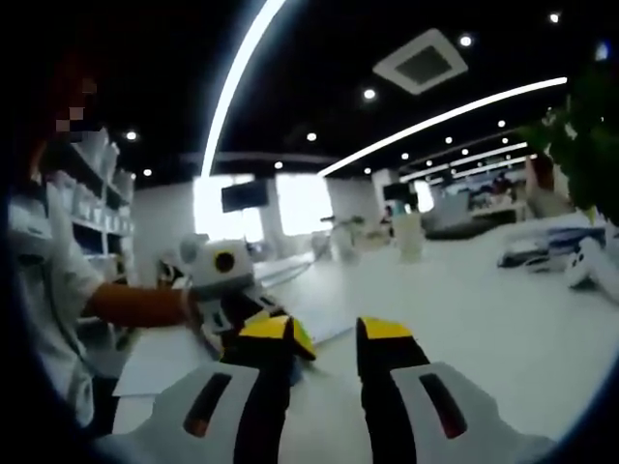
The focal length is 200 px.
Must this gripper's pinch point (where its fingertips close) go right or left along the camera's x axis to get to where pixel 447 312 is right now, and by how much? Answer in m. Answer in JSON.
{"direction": "right", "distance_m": 0.141}

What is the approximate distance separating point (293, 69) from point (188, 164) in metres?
3.239

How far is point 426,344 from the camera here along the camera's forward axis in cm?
15.3

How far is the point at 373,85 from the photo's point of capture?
251.1 cm

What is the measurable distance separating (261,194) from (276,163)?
2888mm

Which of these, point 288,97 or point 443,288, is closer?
point 443,288

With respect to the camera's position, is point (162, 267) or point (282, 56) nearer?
point (282, 56)

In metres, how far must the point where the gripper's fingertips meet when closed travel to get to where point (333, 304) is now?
0.208

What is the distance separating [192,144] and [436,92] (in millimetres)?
4542

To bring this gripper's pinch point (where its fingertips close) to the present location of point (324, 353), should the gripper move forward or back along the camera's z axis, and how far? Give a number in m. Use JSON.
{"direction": "forward", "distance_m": 0.053}

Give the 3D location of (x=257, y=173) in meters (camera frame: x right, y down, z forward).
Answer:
(-1.629, -1.322, 4.976)

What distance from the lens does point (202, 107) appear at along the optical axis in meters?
2.286

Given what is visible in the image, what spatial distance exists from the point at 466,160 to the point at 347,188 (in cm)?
354.3

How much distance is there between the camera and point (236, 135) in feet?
11.111

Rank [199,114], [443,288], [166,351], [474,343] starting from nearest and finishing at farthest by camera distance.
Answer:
[474,343] → [166,351] → [443,288] → [199,114]

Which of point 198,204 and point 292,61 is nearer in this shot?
point 292,61

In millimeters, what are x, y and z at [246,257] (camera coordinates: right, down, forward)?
(-91, 39, 234)

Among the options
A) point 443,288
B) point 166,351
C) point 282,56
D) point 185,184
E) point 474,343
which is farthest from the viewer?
point 185,184

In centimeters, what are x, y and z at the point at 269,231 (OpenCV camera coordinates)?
(-122.7, 15.1, 474.3)

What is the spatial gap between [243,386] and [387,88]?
11.567 ft

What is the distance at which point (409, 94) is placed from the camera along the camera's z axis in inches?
107.18

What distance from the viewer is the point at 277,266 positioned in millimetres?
878

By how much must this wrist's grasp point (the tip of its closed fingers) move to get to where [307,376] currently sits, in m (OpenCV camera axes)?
(-0.024, 0.078, 0.017)

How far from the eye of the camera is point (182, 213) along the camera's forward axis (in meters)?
3.734

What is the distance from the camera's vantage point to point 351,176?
19.269 ft

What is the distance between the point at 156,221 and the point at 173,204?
0.566 meters

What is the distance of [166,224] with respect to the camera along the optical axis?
3.496 m
